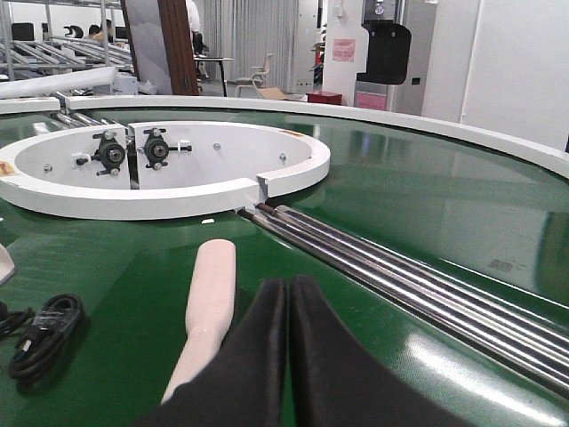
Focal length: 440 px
Operator: Any idea how far pixel x=126, y=237 is from pixel x=98, y=259? Report lengths in millimetres.
Robot: The estimated distance from pixel x=98, y=259 to pixel x=126, y=237 is 62 millimeters.
Operator: Depth estimate for pixel x=182, y=318, please. Report lengths in millimetres.
Robot: Judging by eye, pixel x=182, y=318 is 422 millimeters from the camera.
Operator: Camera distance of pixel x=204, y=347? Report lengths in millimetres.
Robot: The z-distance from the camera to pixel x=204, y=347 is 282 millimeters.
Operator: From where this photo was taken, how far away is pixel x=126, y=237? Report lengths in millimetres.
Robot: The depth at pixel x=126, y=237 is 582 millimeters.
Operator: How far does the camera sit from pixel x=412, y=124? Report lengths in millimetres.
Robot: Along the camera's viewing axis, pixel x=412, y=124 is 1424 millimeters out.
Operator: the depth at pixel x=98, y=259? Report lengths in millimetres.
Robot: The distance from the camera to pixel x=98, y=259 is 525 millimeters.
Operator: Is distance camera to pixel x=481, y=137 smaller than 2000 millimeters?
Robot: Yes.
